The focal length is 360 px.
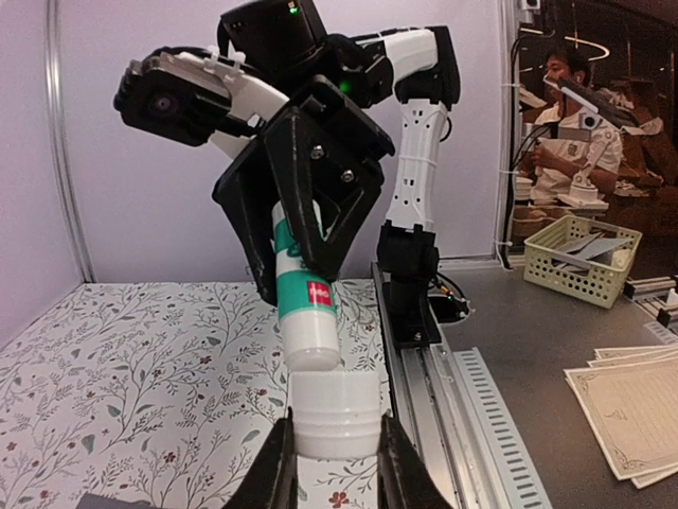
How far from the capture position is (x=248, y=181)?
183 mm

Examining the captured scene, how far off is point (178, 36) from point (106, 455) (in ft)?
2.439

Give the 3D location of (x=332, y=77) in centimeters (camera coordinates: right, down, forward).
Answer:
(-0.3, -13.7, 26.8)

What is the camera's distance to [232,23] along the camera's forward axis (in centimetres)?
19.9

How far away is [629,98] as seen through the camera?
116.56 inches

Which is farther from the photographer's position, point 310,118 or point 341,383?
point 310,118

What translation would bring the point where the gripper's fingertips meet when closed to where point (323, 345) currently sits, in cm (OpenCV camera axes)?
(-0.5, -1.9, 2.9)

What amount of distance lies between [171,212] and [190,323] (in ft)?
0.969

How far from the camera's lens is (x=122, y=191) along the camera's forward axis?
2.409 feet

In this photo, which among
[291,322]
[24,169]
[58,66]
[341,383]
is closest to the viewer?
[341,383]

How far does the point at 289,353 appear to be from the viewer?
0.123 metres

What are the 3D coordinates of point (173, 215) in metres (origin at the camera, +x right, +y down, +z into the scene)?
(-0.364, -0.076, 0.752)

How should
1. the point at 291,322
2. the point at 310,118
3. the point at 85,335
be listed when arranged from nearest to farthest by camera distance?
the point at 291,322 → the point at 310,118 → the point at 85,335

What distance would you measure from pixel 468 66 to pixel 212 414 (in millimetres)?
738

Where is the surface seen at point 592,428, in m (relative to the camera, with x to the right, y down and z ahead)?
(0.287, 0.200, 0.299)

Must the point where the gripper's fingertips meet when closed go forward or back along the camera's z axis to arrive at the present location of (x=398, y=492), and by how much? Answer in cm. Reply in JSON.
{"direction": "back", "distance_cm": 3.2}

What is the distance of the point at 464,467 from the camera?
295 mm

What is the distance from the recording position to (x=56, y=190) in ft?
2.279

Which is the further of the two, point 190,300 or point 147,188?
point 147,188

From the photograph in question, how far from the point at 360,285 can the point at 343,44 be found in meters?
0.496

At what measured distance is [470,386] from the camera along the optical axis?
0.404 m

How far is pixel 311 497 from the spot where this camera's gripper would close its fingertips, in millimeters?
256

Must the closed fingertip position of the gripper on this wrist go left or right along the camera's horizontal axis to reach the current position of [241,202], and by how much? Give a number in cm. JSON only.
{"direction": "left", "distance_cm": 4.8}

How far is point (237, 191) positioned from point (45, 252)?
2.571ft

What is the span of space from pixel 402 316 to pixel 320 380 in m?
0.487

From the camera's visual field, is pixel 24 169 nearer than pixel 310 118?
No

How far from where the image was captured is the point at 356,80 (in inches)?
10.58
